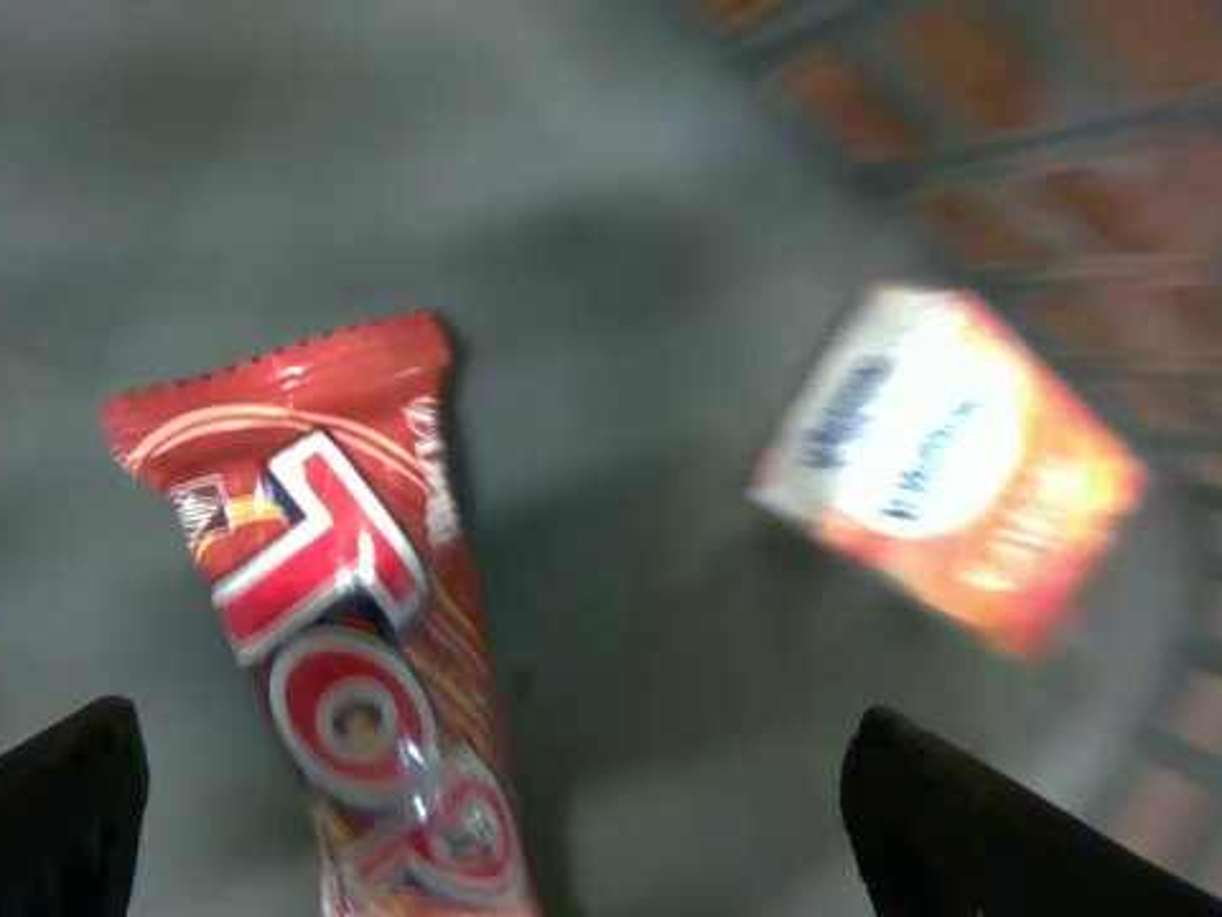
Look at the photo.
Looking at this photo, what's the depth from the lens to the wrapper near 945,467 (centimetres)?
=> That's 16.0 centimetres.
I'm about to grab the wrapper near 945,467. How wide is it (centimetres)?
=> I'd say 5.2 centimetres.
